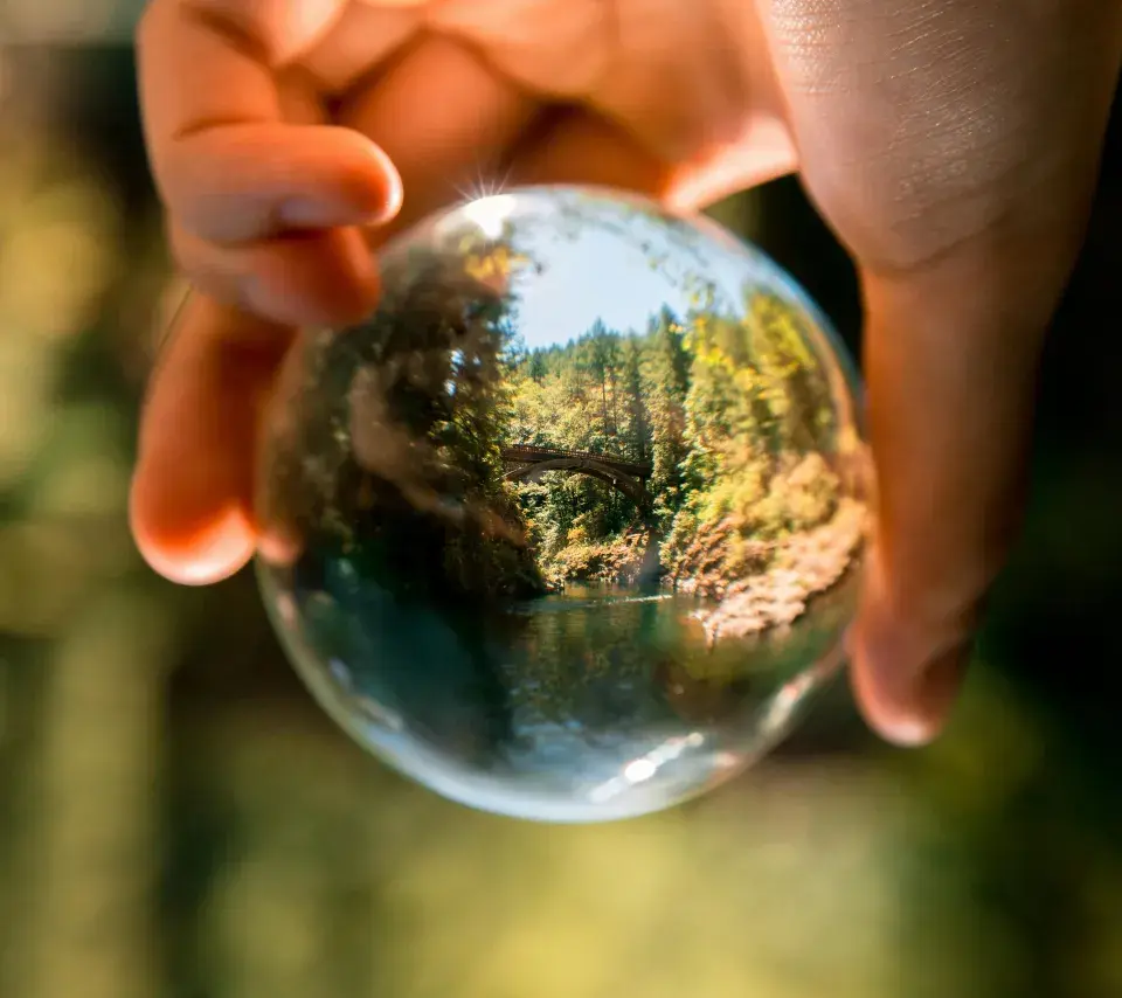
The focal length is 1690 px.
### please estimate depth for the glass ball at <566, 505>
[mm] Digits only.
205

### Is the breadth of the glass ball at <566, 505> smaller than 200 mm? (Y/N)
Y

